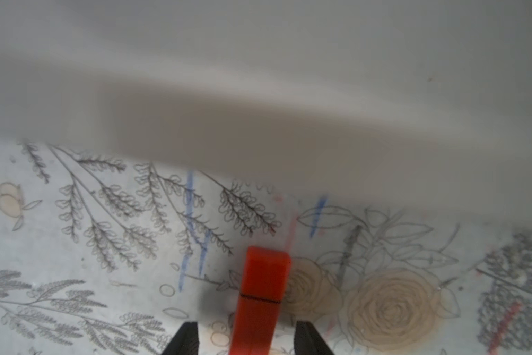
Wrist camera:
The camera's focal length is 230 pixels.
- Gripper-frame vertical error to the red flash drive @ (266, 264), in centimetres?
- up by 3.0cm
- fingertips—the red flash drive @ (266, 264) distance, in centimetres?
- about 3.1cm
